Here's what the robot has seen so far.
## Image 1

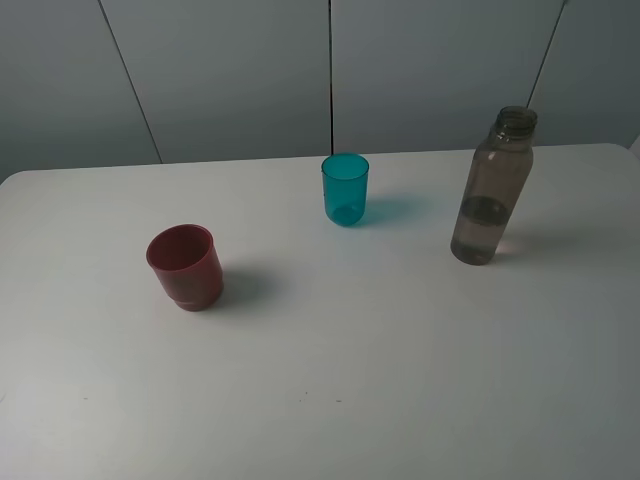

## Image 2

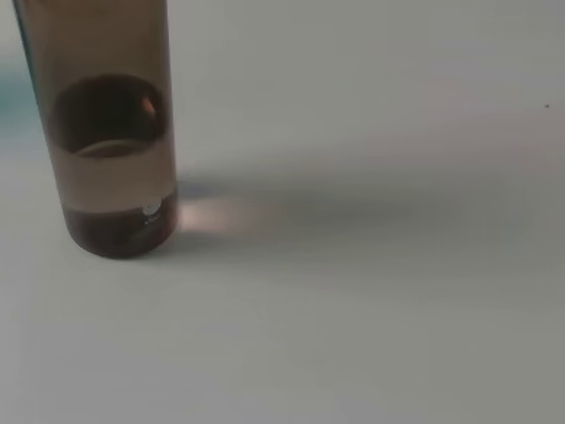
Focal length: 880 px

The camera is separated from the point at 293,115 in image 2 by 53.5 centimetres.
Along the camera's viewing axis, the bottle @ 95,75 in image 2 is 35.6 centimetres out.
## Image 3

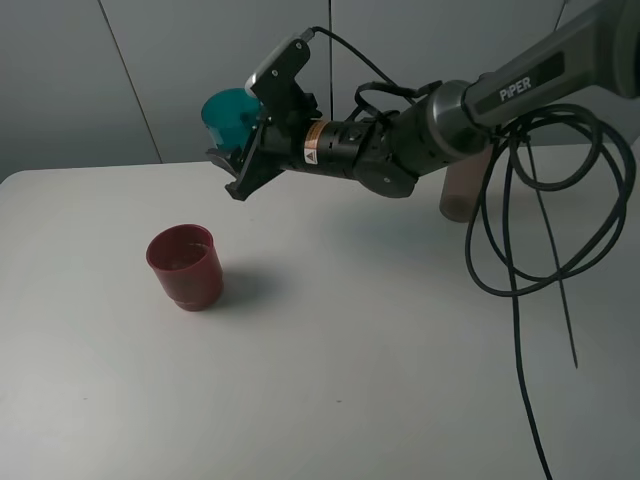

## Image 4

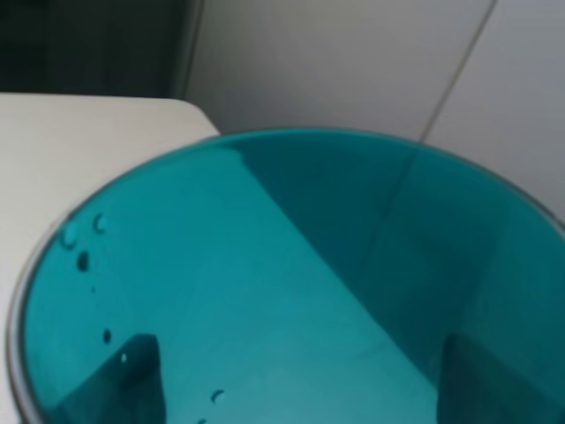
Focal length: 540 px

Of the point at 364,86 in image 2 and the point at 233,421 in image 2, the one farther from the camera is the point at 364,86 in image 2.
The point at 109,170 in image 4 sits 41.3 centimetres from the camera.
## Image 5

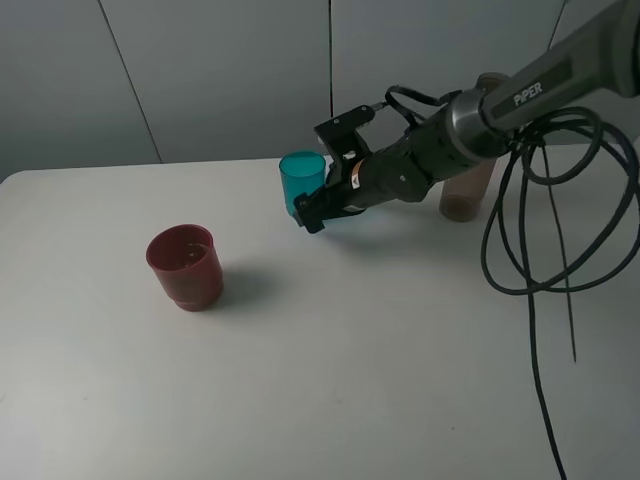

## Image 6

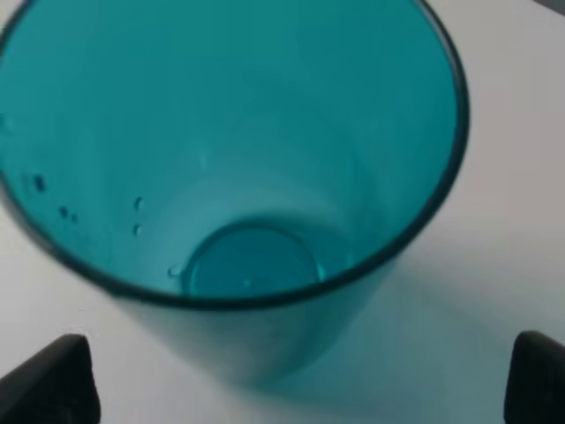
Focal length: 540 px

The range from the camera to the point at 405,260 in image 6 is 20.1 centimetres.
